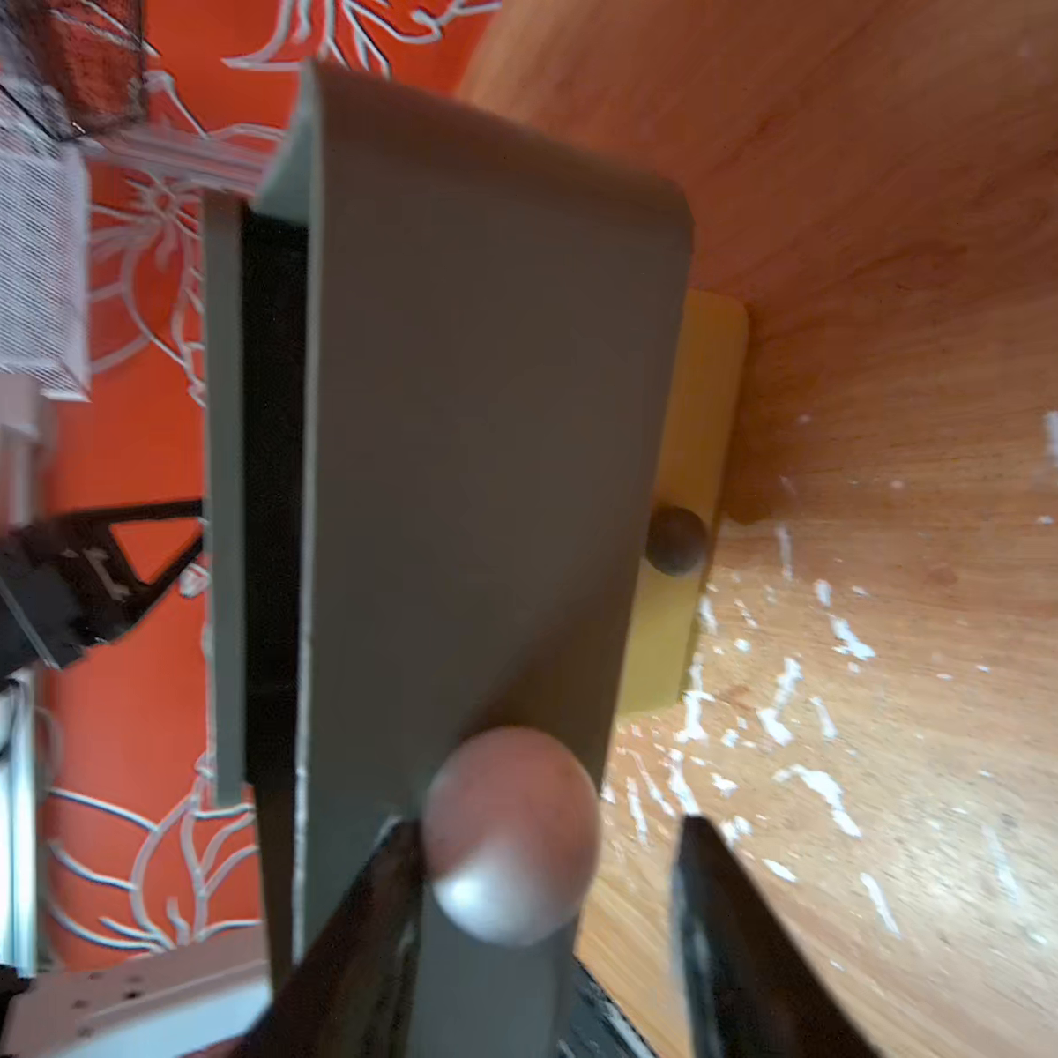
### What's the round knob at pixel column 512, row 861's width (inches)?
1.0in

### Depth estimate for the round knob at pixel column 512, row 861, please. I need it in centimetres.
The round knob at pixel column 512, row 861 sits about 8.3cm away.

